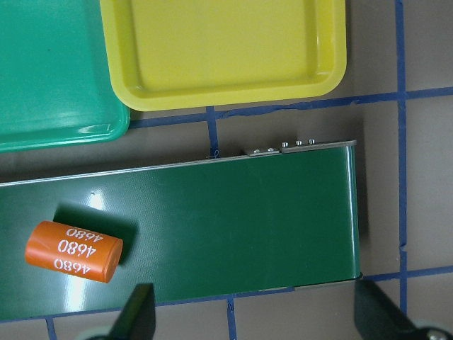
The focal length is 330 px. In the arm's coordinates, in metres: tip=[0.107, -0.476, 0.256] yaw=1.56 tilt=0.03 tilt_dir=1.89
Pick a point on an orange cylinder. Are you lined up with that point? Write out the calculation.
Orange cylinder: pixel (59, 247)
Where the gripper would land: (234, 206)
Error right in the picture ≈ -0.181 m
Error up in the picture ≈ -0.035 m
Picture right, in the arm's axes = (cos(yaw), sin(yaw)) = (cos(1.56), sin(1.56)) = (0.011, 1.000)
Picture up, in the arm's axes = (-sin(yaw), cos(yaw)) = (-1.000, 0.011)
Move = error right * picture right + error up * picture up = -0.181 * (0.011, 1.000) + (-0.035) * (-1.000, 0.011) = (0.033, -0.181) m
Target = tip + move = (0.107, -0.476) + (0.033, -0.181) = (0.140, -0.657) m
Distance to move = sqrt(0.033^2 + (-0.181)^2) = 0.184 m
Lined up (within 0.02 m)? 0.184 >= 0.02, so no
